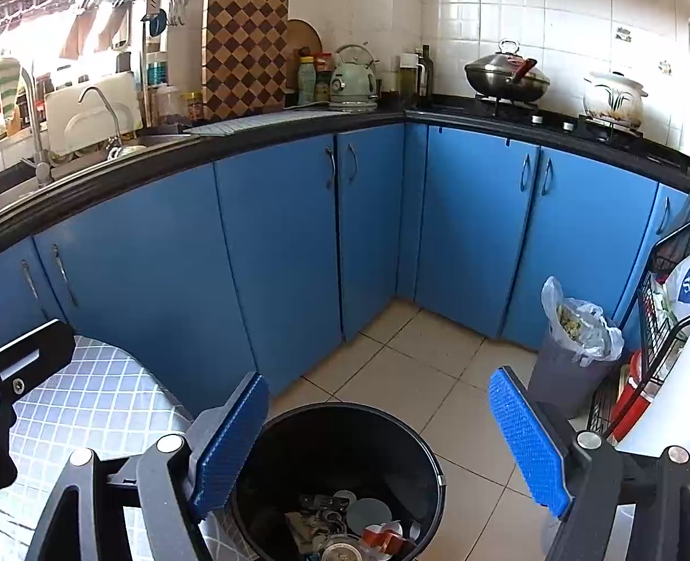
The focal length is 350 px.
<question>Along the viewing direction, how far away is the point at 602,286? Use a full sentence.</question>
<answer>From the viewpoint of this photo, the point at 602,286 is 85.7 centimetres away.</answer>
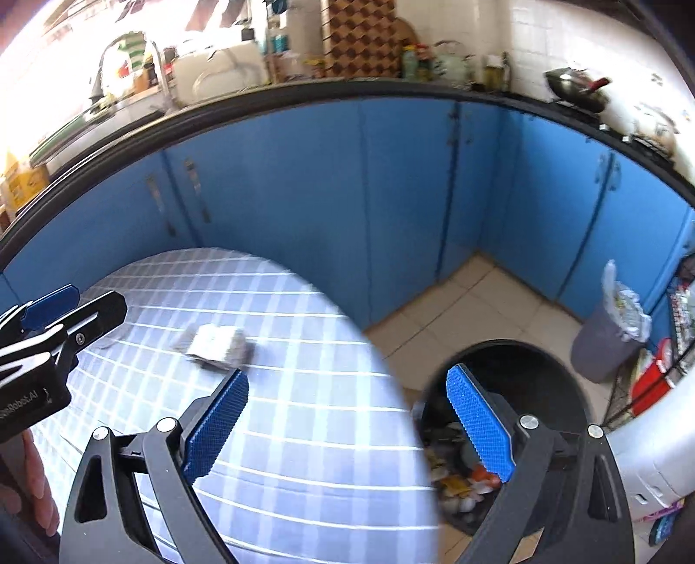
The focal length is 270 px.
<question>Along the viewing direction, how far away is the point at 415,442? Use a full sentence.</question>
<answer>From the viewpoint of this photo, the point at 415,442 is 14.3 centimetres away.</answer>
